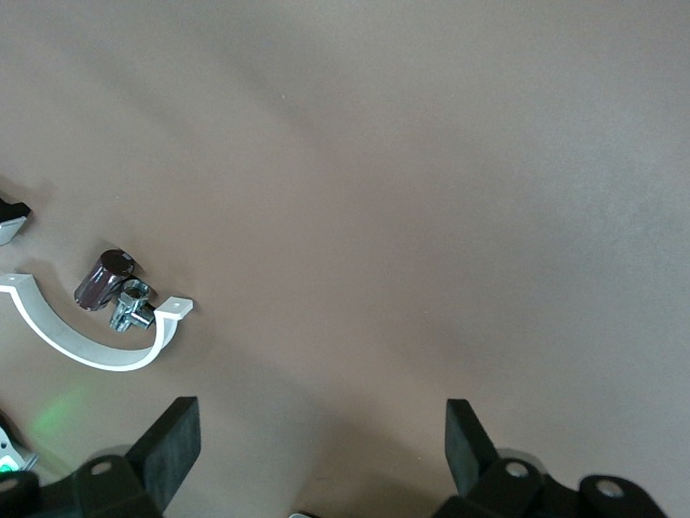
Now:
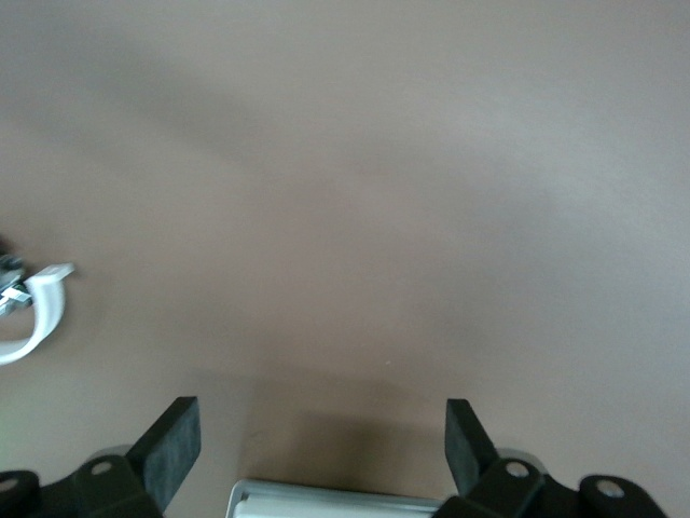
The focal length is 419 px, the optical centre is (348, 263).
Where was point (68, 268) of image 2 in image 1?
[189, 306]
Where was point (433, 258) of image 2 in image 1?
[557, 376]
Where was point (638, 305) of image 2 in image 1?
out of view
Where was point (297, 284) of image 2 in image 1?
[407, 367]
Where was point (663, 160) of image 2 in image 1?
out of view
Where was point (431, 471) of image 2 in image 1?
out of view
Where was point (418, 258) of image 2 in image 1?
[541, 373]
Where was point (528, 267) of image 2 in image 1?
[657, 407]
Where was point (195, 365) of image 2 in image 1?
[283, 410]
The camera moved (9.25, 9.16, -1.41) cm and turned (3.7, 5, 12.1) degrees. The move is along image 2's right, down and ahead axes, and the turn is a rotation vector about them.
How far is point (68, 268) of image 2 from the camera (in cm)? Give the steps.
In image 1: (189, 306)
Lens distortion: small
Without the rotation = (189, 306) rotated by (-3.7, -5, -12.1) degrees = (160, 374)
Disparity in y = 374 - 268 = 106 px
Pixels from centre = 374 - 263 = 111 px
Depth = (focal length * move down - pixels from centre * move ahead) / disparity = (419 * 9.16 - 111 * (-1.41)) / 106 = (3838.04 - (-156.51)) / 106 = 3994.55 / 106 = 37.7 cm
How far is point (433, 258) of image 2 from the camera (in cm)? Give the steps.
In image 1: (557, 376)
Lens distortion: small
Without the rotation = (557, 376) rotated by (-3.7, -5, -12.1) degrees = (537, 358)
Disparity in x = 537 - 433 = 104 px
Pixels from centre = 537 - 348 = 189 px
Depth = (focal length * move right - pixels from centre * move ahead) / disparity = (419 * 9.25 - 189 * (-1.41)) / 104 = (3875.75 - (-266.49)) / 104 = 4142.24 / 104 = 39.8 cm
